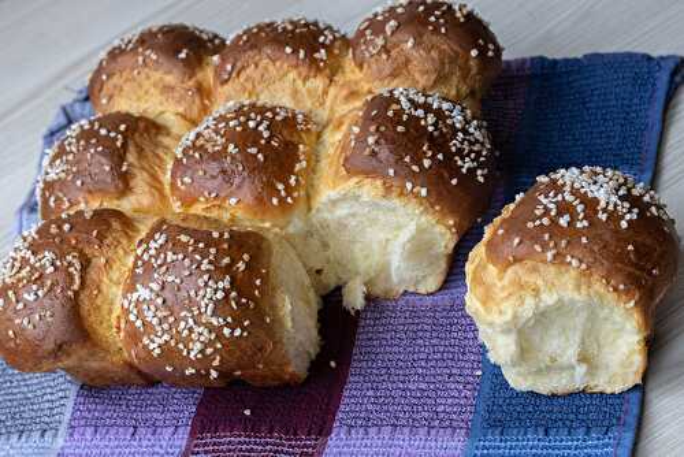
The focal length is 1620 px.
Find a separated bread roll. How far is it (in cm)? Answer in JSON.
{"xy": [572, 282], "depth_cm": 61.2}
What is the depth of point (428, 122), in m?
0.689
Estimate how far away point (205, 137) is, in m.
0.710
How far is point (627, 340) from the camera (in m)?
0.624
